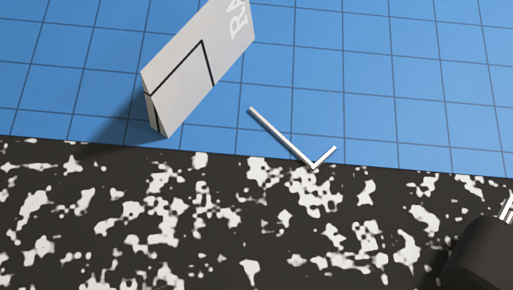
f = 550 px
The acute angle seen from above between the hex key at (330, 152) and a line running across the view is 46°.
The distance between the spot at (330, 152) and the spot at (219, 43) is 0.08 m.
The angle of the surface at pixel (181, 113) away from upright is 13°.
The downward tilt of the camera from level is 63°.
